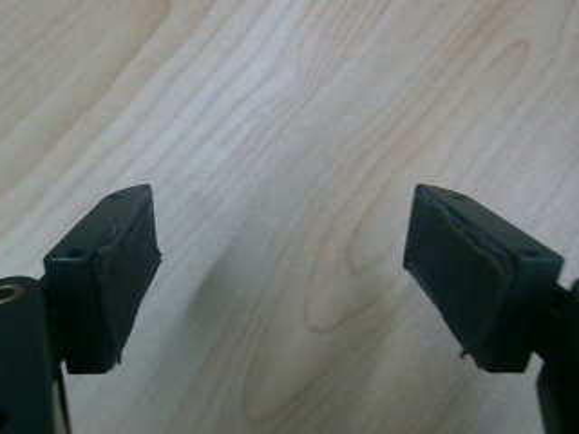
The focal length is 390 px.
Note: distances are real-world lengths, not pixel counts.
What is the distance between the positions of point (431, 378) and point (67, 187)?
13.1 cm

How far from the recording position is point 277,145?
13.6cm

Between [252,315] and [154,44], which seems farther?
[154,44]

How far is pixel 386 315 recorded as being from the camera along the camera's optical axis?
0.117 m

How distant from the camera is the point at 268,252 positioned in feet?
0.405

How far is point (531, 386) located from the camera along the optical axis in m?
0.110

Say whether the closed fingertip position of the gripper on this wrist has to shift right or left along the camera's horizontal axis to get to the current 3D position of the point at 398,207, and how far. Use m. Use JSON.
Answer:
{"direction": "right", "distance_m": 0.035}

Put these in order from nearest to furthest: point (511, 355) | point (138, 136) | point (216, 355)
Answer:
point (511, 355) < point (216, 355) < point (138, 136)

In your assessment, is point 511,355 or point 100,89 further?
point 100,89

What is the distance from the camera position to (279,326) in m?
0.116

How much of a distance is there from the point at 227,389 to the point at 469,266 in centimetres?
7.3

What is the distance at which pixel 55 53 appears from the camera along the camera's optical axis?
15.2 centimetres

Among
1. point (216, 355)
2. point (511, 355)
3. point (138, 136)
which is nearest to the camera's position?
point (511, 355)

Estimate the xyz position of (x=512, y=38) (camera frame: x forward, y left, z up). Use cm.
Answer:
(14.9, -8.0, 6.5)

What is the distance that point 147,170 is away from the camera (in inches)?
5.24

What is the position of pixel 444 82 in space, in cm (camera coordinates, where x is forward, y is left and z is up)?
(14.3, -5.4, 4.8)

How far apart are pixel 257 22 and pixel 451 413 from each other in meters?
0.148

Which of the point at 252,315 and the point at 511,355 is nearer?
the point at 511,355

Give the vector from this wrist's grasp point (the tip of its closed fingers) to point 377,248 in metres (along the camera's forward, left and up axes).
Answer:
(0.012, -0.027, -0.008)

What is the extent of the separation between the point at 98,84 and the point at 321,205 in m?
0.098

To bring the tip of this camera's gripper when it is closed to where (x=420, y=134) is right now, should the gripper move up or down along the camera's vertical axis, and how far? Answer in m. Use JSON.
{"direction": "up", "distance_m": 0.030}

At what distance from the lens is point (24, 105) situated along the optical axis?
143mm

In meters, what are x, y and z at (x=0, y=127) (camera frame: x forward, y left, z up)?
(0.140, 0.110, 0.034)

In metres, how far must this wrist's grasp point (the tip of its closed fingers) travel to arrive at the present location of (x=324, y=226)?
0.018

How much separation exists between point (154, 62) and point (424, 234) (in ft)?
0.390

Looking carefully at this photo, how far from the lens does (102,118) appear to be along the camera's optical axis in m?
0.141

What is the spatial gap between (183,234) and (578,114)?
0.447ft
